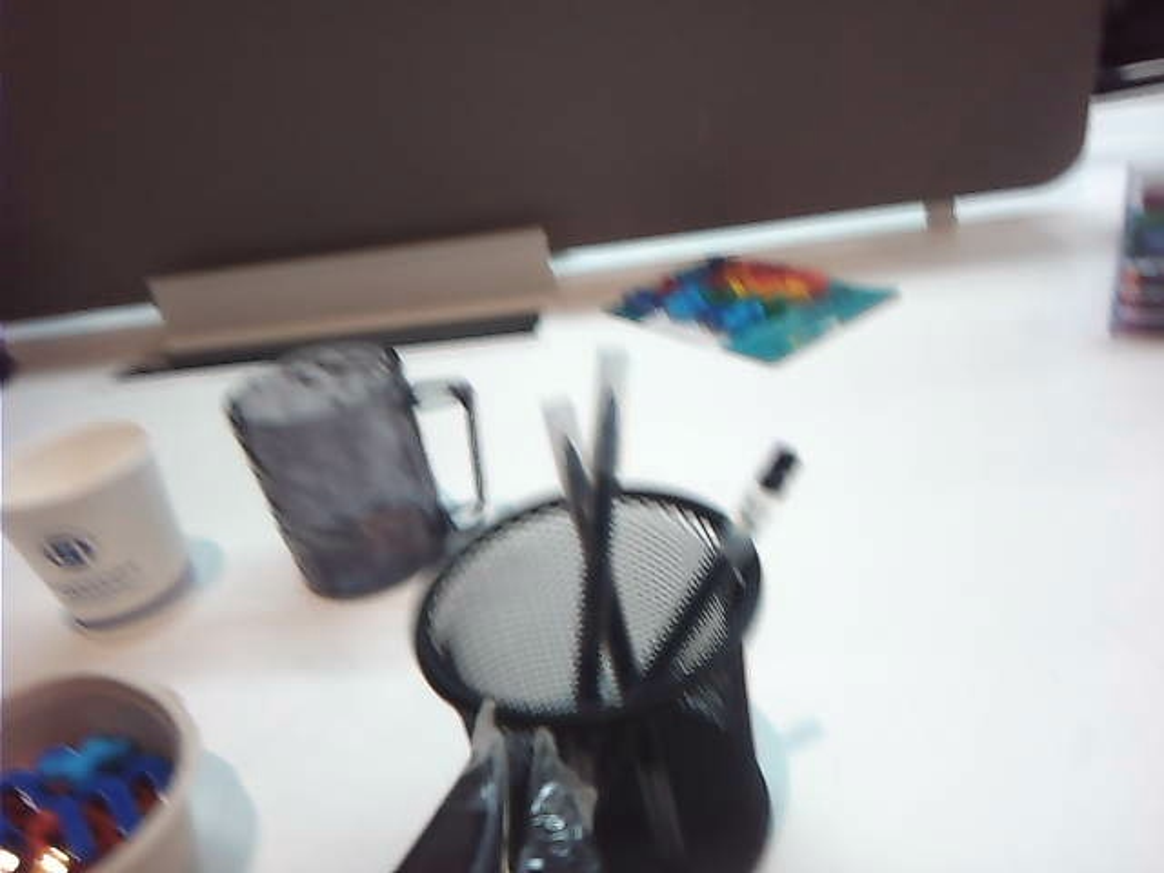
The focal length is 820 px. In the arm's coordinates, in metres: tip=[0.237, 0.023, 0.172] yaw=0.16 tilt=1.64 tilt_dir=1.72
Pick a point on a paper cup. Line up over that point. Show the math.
Paper cup: pixel (91, 522)
Where the gripper would land: below the image
Error right in the image ≈ -0.225 m
Error up in the image ≈ 0.221 m
Image right, in the arm's axes = (cos(yaw), sin(yaw)) = (cos(0.16), sin(0.16)) = (0.987, 0.159)
Image up, in the arm's axes = (-sin(yaw), cos(yaw)) = (-0.159, 0.987)
Move = error right × image right + error up × image up = -0.225 × (0.987, 0.159) + 0.221 × (-0.159, 0.987) = (-0.257, 0.182) m
Target = tip + move = (0.237, 0.023) + (-0.257, 0.182) = (-0.020, 0.205) m
Distance to move = √((-0.257)² + 0.182²) = 0.315 m
Lined up already (within 0.02 m)? 0.315 ≥ 0.02, so no
